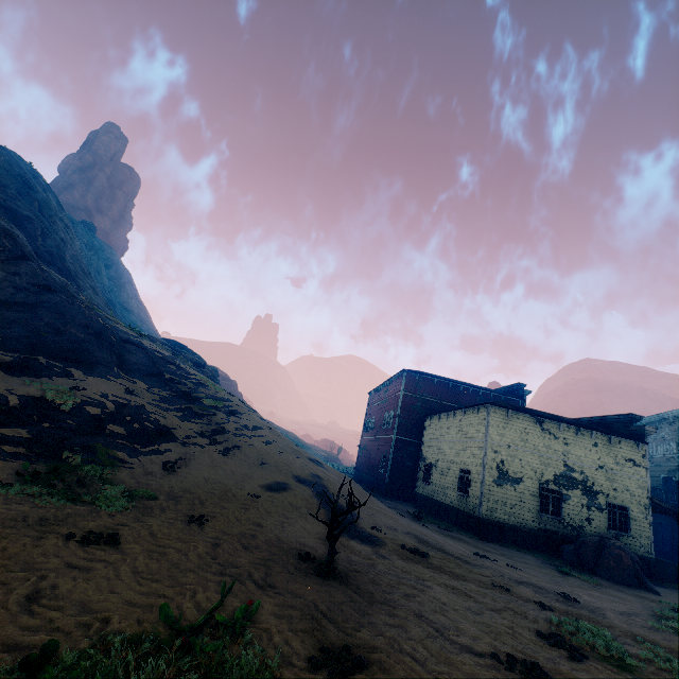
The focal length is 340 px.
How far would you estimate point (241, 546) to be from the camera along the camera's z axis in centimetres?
758

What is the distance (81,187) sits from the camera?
71.6 metres

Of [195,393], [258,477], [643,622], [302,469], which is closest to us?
[643,622]

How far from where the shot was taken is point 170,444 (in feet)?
45.3

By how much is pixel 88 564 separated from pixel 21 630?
1.78m

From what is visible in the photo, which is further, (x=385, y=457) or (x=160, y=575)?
(x=385, y=457)

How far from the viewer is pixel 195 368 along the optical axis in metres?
31.2

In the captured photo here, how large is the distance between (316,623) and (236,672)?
1907 millimetres

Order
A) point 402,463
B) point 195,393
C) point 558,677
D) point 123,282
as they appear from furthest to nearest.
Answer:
point 123,282 → point 402,463 → point 195,393 → point 558,677

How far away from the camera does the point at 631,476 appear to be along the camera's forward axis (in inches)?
774

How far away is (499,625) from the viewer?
21.9ft

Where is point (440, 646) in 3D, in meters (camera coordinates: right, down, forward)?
(1.58, 4.80, 5.31)

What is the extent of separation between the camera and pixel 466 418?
2217 cm

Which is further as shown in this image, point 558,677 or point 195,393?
point 195,393

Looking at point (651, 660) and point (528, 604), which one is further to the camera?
point (528, 604)

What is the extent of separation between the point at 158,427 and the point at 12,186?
29.4 metres

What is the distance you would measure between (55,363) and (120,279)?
60734 millimetres

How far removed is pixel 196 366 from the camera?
32.9 meters

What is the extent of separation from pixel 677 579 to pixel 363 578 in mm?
22195

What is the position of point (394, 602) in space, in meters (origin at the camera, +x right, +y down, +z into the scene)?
(1.06, 5.10, 6.59)

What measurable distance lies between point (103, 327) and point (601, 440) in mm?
29376

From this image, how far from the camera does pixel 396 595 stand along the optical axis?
6.93m

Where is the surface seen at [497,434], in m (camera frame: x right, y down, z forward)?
(9.01, 5.43, 19.42)
